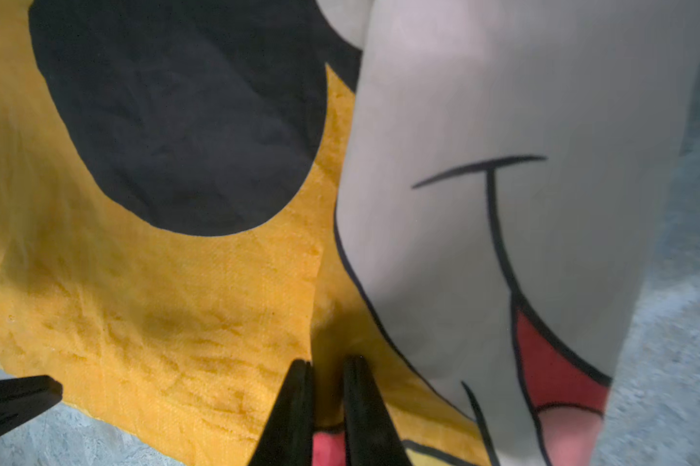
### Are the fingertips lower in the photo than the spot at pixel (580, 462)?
no

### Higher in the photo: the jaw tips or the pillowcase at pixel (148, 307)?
the pillowcase at pixel (148, 307)

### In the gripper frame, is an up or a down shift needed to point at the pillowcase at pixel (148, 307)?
down

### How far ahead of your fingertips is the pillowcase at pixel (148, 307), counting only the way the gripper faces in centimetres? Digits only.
6.4

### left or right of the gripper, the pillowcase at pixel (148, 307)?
left

